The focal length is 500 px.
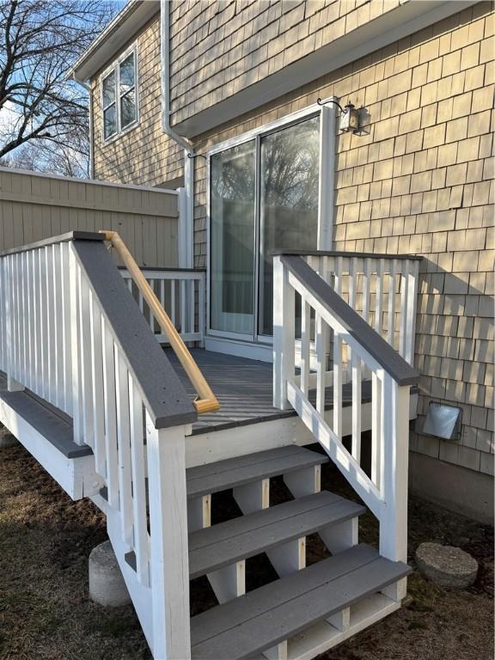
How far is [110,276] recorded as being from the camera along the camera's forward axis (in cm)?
198

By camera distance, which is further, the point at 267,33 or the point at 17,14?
the point at 17,14

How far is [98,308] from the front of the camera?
197cm

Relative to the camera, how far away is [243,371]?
13.6 feet

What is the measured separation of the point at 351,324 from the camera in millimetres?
2436

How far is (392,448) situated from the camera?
7.49 feet

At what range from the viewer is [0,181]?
16.2ft

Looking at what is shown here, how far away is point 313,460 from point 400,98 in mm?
2482

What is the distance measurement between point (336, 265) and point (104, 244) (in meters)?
1.47

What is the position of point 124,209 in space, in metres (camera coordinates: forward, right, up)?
(5.69, -1.40, 1.37)

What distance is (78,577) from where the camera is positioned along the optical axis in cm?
256

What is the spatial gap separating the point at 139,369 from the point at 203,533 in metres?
0.95

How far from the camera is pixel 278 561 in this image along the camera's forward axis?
2316 millimetres

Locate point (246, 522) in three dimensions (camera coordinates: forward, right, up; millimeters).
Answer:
(2342, -6, -899)

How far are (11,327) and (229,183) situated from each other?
265 cm

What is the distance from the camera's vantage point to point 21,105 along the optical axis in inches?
608

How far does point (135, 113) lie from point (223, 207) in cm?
339

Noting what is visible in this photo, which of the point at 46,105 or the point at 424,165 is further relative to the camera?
the point at 46,105

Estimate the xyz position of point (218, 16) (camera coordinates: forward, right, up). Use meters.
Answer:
(4.55, -0.26, 2.84)

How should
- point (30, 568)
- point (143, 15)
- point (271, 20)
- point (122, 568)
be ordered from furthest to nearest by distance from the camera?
point (143, 15) → point (271, 20) → point (30, 568) → point (122, 568)

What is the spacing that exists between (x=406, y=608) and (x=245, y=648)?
91 centimetres

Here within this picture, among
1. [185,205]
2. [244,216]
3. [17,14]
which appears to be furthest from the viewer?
[17,14]

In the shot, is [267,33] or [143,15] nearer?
[267,33]
